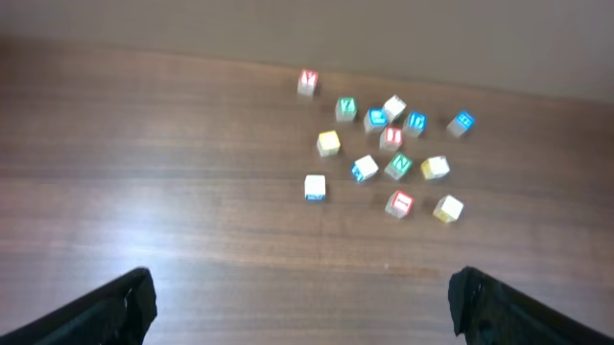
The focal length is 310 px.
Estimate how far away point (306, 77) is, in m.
0.584
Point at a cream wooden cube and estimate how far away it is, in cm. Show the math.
Position in the image: (436, 168)
Endpoints: (422, 172), (447, 163)
Size in pixels = √((447 − 422)² + (172 − 163)²) = 27 px
Real size ≈ 4.5 cm
Depth = focal length × real size / size in pixels = 310 × 4.5 / 27 = 51.7 cm
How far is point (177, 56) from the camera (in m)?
0.609
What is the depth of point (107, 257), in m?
0.449
